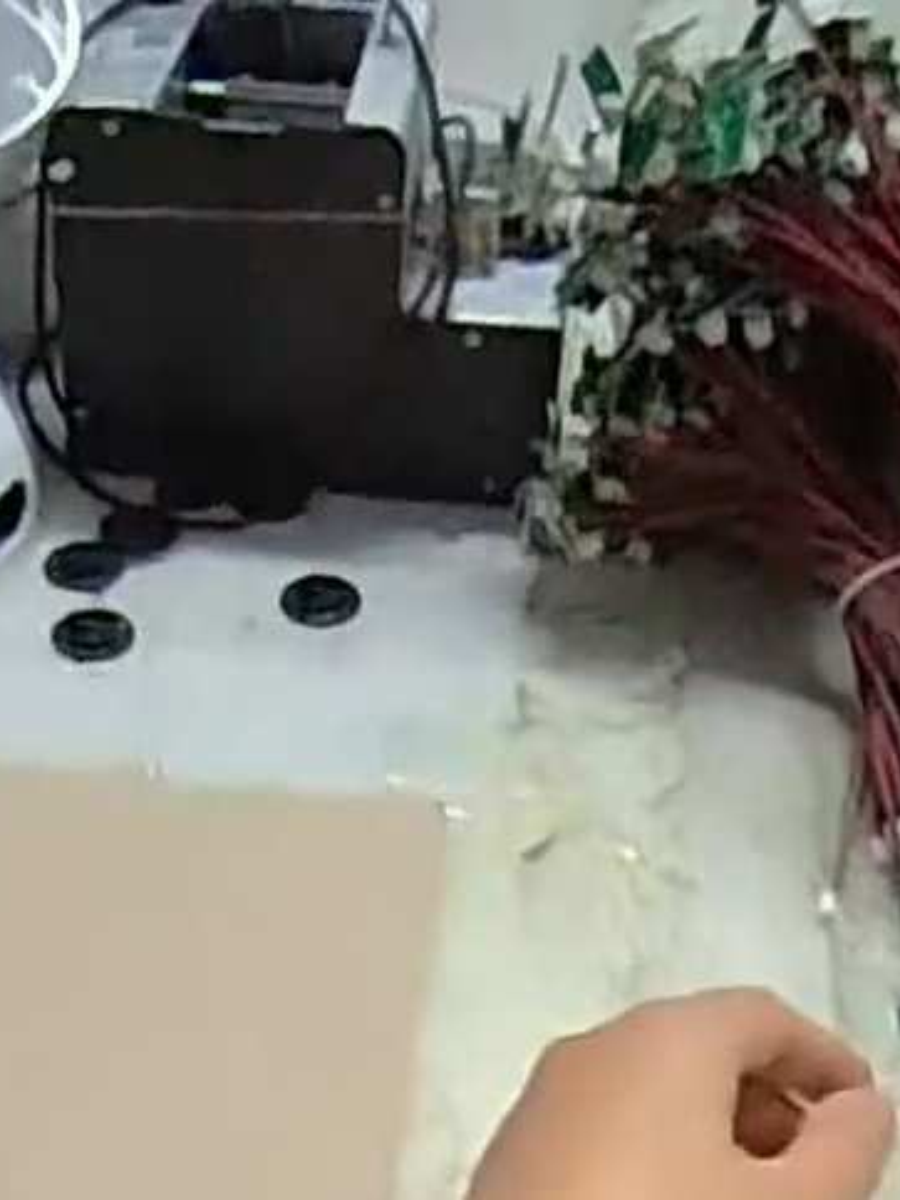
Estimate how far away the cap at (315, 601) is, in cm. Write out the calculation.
Endpoints: (279, 602), (362, 602)
Physical span ≈ 2.7 cm
Span in the image = 362 - 279 = 83 px
Focal length ≈ 1960 px
Distance from the camera = focal length * physical span / span in the image = 1960 * 2.7 / 83 = 63.8 cm
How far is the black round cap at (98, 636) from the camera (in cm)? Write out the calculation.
Endpoints: (50, 635), (135, 635)
Physical span ≈ 2.7 cm
Span in the image = 135 - 50 = 85 px
Distance from the camera = focal length * physical span / span in the image = 1960 * 2.7 / 85 = 62.3 cm
